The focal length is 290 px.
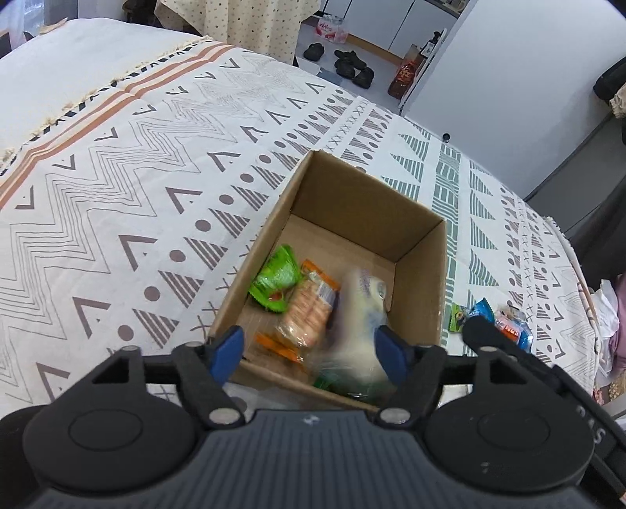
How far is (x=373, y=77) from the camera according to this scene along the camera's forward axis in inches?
68.10

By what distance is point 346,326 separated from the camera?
0.231m

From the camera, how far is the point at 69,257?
0.228m

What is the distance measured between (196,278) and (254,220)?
0.312ft

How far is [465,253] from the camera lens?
0.407 metres

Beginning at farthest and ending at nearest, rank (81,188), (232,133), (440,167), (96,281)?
(440,167), (232,133), (81,188), (96,281)

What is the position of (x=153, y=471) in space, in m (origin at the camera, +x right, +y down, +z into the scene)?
(-0.030, 0.040, 0.038)

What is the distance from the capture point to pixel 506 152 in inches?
49.98

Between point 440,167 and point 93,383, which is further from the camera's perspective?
point 440,167

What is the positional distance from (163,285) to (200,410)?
0.223 metres

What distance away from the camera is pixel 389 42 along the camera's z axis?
6.383 ft

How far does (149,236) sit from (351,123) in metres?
0.414

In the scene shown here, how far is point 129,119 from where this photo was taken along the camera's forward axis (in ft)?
1.156

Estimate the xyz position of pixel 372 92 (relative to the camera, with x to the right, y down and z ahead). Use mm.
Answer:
(389, -1047, 1577)

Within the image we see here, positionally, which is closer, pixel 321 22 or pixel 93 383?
pixel 93 383

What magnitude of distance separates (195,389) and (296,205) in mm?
268

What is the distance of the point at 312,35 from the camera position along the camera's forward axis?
6.154 ft

